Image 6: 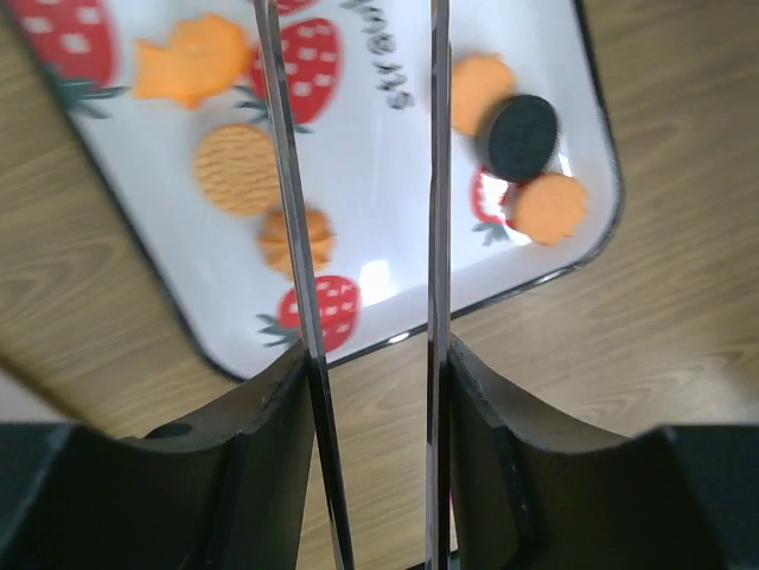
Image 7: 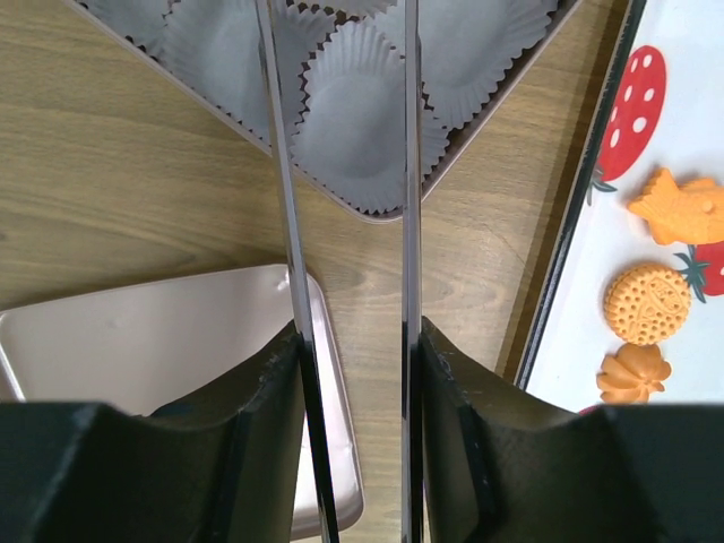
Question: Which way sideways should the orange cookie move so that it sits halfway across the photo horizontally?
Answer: left

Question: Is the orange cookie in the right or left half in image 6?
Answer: left

